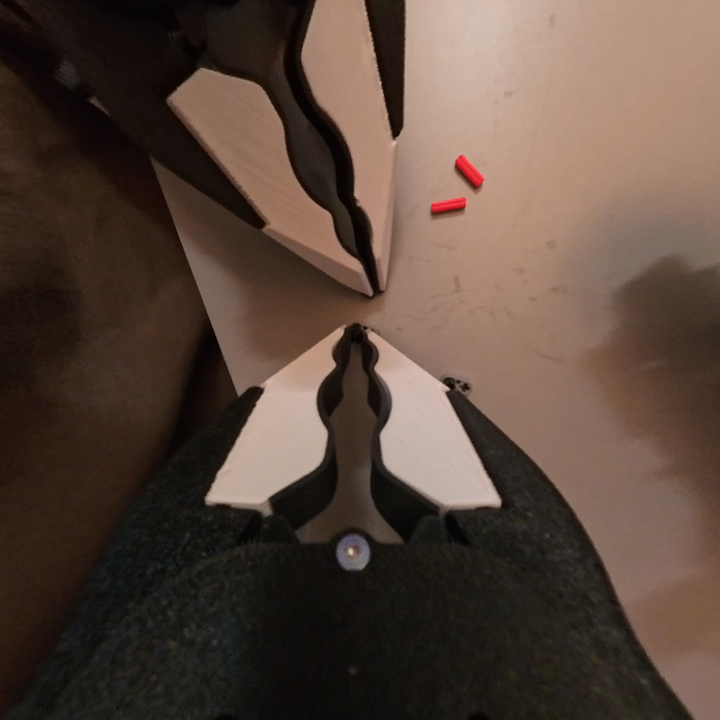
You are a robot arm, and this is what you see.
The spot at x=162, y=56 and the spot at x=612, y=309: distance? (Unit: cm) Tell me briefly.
About 18.8 cm.
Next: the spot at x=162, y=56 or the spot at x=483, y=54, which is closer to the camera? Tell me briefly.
The spot at x=162, y=56 is closer to the camera.
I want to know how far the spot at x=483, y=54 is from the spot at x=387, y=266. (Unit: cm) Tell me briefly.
Straight line: 10.1 cm.
